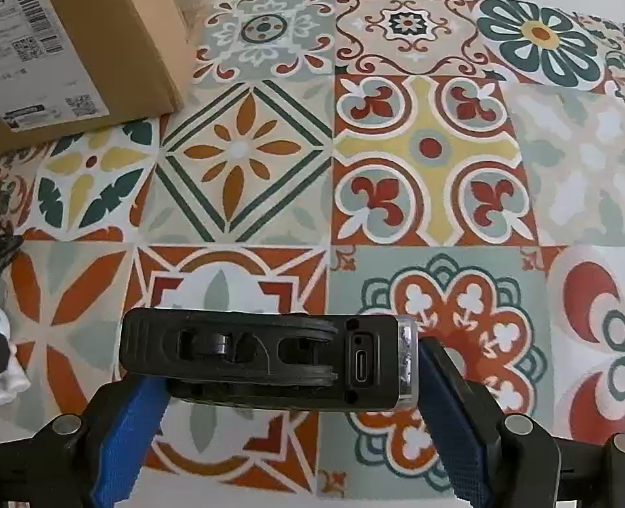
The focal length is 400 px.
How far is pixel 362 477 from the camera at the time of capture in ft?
0.431

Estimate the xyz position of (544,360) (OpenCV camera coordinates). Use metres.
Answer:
(0.093, 0.043, 0.139)

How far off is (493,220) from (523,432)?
110 mm

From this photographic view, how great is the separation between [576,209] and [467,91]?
0.084m

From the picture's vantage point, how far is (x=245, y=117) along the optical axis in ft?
0.654

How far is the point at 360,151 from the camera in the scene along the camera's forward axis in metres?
0.183

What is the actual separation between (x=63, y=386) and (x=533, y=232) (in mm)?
223

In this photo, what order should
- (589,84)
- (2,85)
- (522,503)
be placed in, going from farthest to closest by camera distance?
(589,84) → (2,85) → (522,503)

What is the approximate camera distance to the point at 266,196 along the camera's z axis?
17.9 centimetres

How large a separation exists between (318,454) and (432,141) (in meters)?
0.146

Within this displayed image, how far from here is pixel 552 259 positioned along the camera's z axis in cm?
15.3

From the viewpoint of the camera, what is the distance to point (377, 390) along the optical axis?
99mm

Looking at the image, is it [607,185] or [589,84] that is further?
[589,84]

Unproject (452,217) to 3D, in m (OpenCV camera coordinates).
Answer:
(0.060, -0.015, 0.166)

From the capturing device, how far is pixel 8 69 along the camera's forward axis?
14.8 centimetres

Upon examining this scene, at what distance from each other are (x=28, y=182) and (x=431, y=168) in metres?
0.233

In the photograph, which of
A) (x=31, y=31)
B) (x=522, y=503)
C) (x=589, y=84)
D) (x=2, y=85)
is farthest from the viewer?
(x=589, y=84)

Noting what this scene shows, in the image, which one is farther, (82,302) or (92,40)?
(82,302)

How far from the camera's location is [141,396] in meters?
0.090

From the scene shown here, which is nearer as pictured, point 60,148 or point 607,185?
point 607,185

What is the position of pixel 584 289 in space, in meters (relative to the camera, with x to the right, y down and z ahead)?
(0.118, 0.016, 0.147)

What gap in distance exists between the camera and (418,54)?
0.676ft

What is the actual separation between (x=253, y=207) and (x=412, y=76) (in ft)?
0.370
